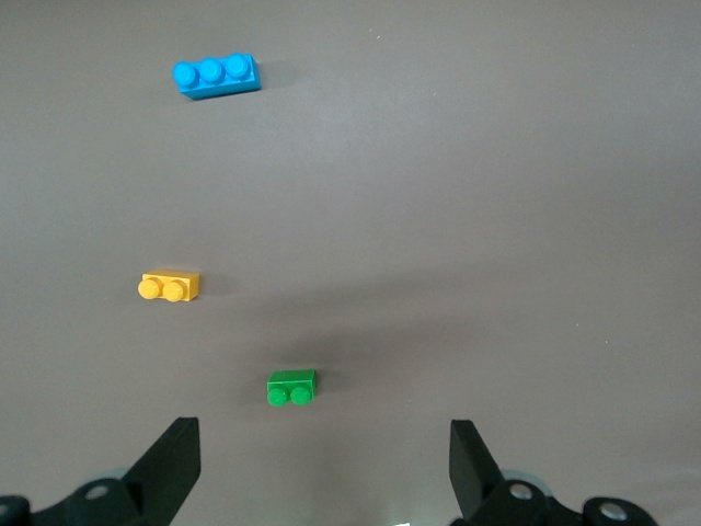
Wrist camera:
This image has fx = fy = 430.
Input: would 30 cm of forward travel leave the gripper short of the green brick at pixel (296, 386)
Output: Yes.
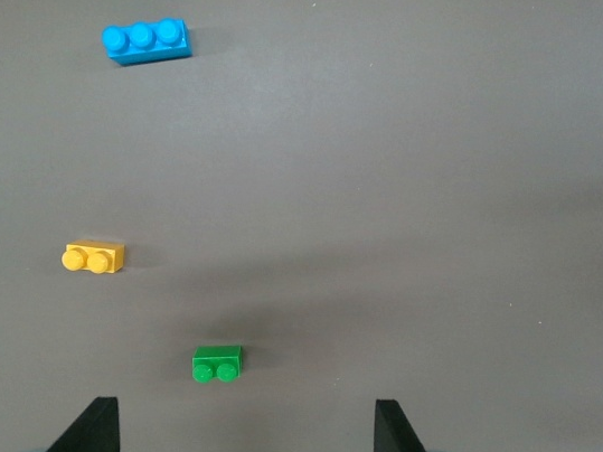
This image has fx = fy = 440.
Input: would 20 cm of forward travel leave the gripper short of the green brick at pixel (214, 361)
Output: Yes.
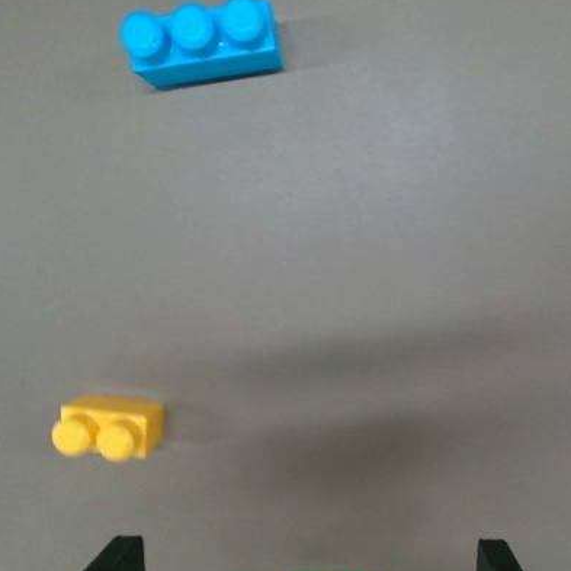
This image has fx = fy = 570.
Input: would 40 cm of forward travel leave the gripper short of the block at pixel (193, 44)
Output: No.
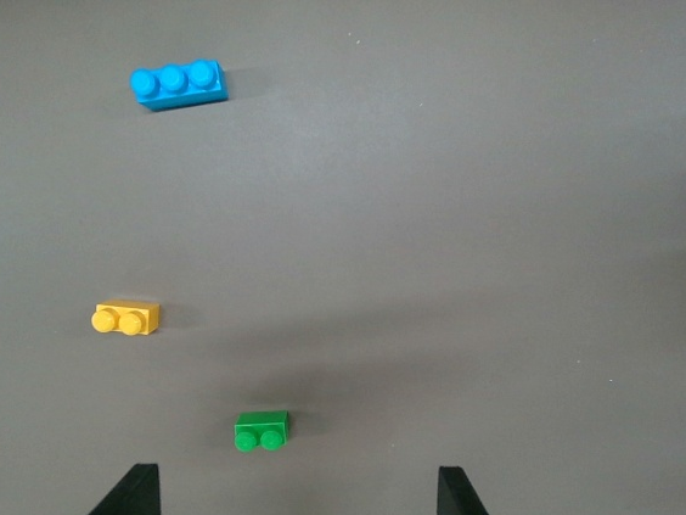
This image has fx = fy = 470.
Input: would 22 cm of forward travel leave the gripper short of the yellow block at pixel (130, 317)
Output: Yes.
